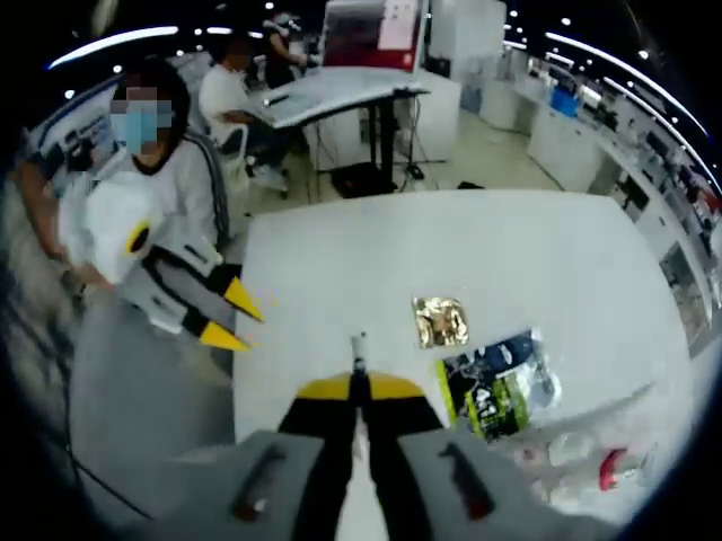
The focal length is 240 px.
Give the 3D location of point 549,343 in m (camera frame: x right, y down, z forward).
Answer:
(0.255, 0.101, 0.232)

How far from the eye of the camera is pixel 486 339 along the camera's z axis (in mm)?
249

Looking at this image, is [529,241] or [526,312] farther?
[529,241]

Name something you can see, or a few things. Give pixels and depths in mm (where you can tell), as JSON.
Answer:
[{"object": "white table", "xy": [337, 265], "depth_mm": 325}, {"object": "thin flat sachet", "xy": [359, 353]}, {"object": "gold packet", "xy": [440, 321], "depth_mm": 267}]

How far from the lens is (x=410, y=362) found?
0.794 feet

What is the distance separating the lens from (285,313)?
283 mm

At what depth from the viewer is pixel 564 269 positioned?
0.982ft

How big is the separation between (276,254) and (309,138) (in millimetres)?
1568

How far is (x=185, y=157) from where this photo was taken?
0.387 meters

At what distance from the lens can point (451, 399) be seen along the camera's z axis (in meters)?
0.210

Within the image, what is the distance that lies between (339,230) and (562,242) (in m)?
0.429

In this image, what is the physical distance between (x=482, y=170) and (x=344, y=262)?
83.01 inches

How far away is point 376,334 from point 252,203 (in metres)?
1.743

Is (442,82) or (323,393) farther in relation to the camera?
(442,82)

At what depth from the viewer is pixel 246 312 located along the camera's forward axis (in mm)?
203

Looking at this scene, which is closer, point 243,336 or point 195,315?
point 195,315

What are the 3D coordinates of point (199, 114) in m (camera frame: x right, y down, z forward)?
(-0.951, -0.905, 0.908)

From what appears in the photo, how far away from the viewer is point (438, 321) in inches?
10.55
